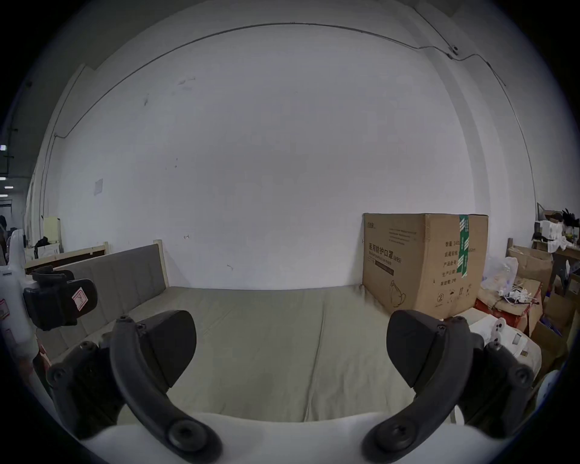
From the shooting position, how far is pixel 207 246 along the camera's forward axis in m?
1.116

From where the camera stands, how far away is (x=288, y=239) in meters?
1.109

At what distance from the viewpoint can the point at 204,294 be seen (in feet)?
3.337

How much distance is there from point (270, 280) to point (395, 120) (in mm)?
1558

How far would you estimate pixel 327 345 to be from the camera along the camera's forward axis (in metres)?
0.548

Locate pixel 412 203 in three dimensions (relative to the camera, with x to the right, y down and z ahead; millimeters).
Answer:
(926, -216, 1070)

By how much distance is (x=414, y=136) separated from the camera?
100.8cm

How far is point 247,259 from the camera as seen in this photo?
3.679 feet

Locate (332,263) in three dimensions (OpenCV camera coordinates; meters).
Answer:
(0.284, 0.212, 1.122)

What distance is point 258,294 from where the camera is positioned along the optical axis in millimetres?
1052

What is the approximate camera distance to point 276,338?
610mm

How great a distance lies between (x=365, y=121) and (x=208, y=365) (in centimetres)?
162.7

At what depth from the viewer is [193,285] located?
1.141 metres

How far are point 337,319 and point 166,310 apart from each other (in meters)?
0.937

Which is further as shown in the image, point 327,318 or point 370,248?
point 370,248

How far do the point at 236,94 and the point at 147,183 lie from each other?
1.018 meters

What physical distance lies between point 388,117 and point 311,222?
1051 millimetres

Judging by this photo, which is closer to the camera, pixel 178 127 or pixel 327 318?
pixel 327 318

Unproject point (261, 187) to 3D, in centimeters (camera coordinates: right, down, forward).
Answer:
(-18.5, -28.9, 107.9)

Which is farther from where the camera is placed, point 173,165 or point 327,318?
point 173,165

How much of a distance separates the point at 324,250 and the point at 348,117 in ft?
3.201
